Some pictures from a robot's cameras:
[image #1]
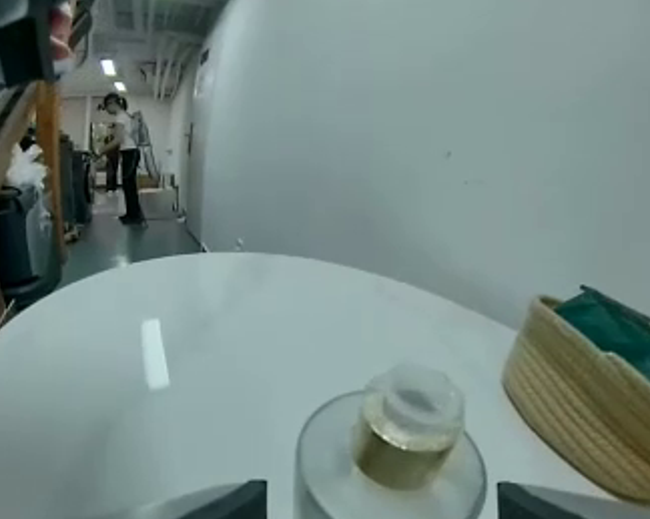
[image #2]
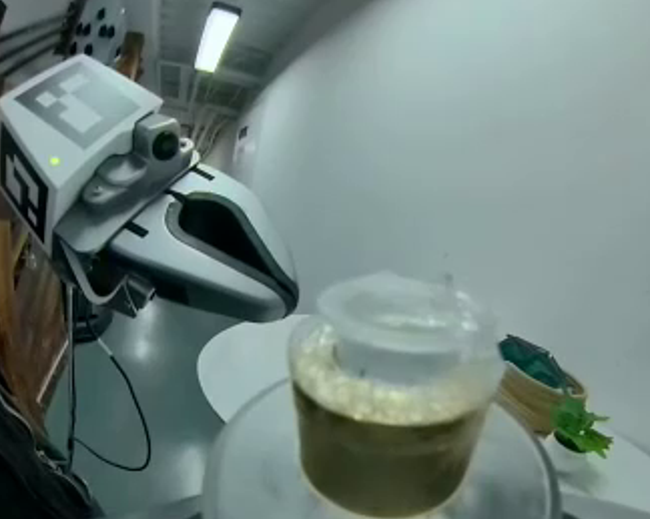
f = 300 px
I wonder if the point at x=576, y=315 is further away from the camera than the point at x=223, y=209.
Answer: yes
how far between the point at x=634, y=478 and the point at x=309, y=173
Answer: 188.6 centimetres
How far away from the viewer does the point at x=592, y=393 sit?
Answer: 41.0 centimetres
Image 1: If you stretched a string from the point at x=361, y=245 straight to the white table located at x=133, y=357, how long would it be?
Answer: 59.5 centimetres
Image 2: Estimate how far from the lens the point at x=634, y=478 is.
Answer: 23.6 centimetres
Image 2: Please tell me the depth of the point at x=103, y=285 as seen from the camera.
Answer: 18.9 centimetres
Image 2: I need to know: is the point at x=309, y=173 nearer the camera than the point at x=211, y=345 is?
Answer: no
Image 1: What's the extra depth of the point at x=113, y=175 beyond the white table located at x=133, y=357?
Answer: 307.8 centimetres
